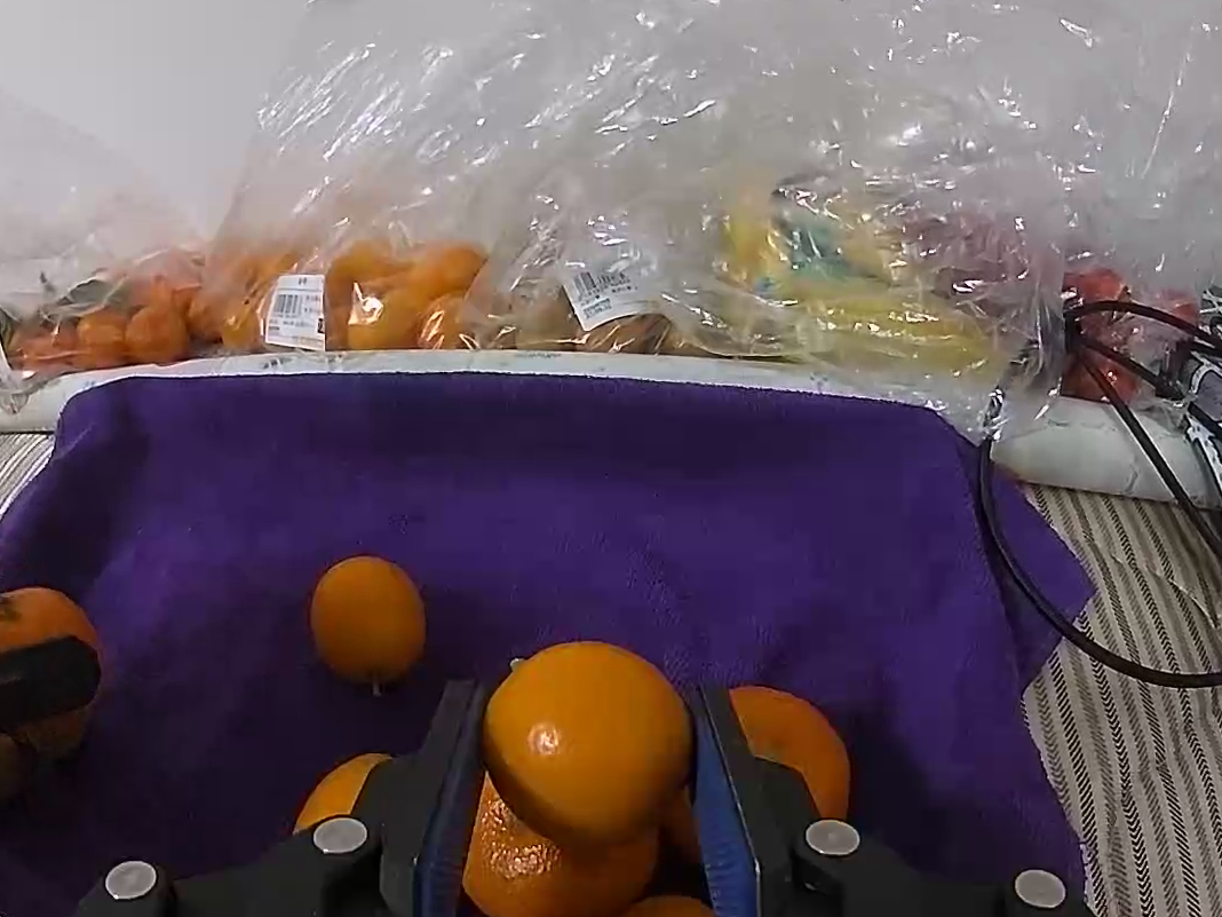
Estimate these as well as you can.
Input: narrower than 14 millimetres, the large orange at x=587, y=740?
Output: No
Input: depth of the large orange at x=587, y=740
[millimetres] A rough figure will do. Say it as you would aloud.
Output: One hundred one millimetres
